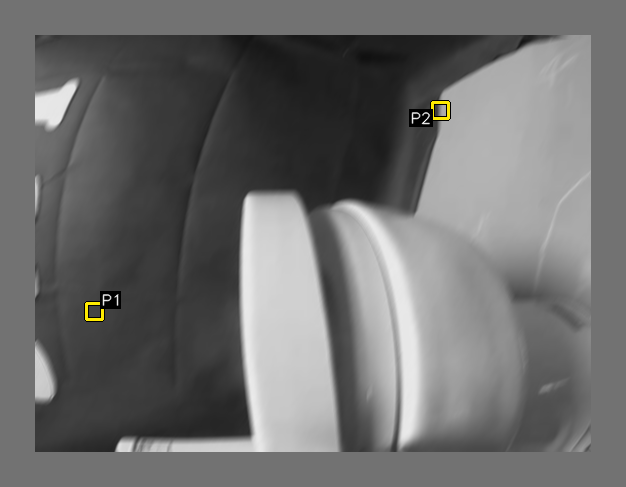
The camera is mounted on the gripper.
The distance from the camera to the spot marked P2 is 70.9 cm.
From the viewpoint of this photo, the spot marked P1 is 75.9 cm away.
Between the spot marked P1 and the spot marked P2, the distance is 103.6 cm.
